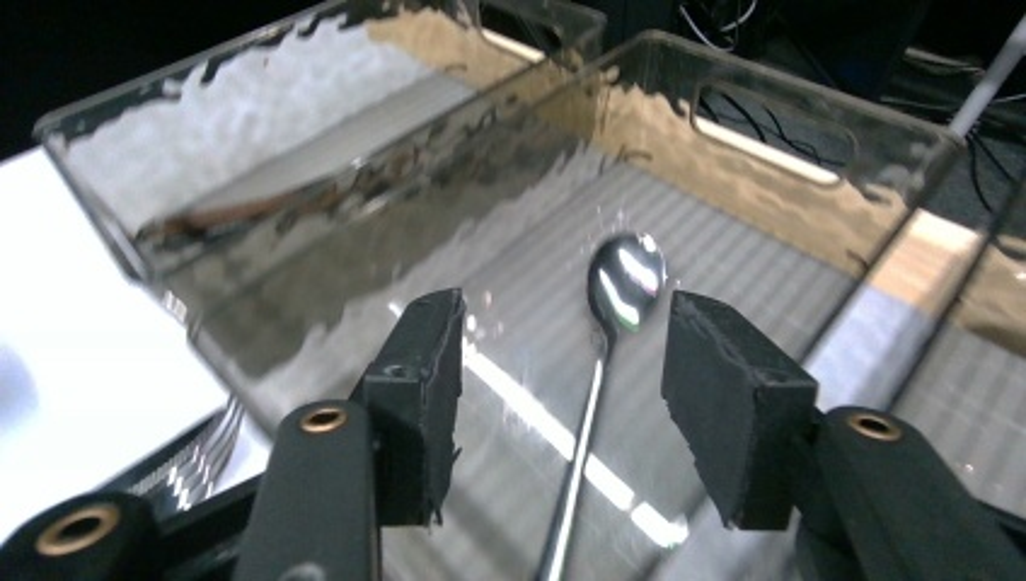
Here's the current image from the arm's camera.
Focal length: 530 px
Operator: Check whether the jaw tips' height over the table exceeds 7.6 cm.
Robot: Yes.
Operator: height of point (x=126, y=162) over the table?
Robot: Around 4.1 cm.
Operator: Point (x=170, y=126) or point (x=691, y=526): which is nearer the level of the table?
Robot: Point (x=691, y=526).
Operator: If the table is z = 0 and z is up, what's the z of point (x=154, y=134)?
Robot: Around 4.8 cm.
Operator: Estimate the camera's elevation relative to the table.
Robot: Around 20.8 cm.
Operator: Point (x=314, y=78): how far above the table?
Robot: Around 3.6 cm.
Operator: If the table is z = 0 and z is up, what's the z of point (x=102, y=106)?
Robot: Around 7.2 cm.
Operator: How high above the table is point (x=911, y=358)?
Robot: Around 0.0 cm.
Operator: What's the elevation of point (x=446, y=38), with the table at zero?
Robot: Around 2.1 cm.
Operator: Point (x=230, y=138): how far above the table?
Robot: Around 2.6 cm.
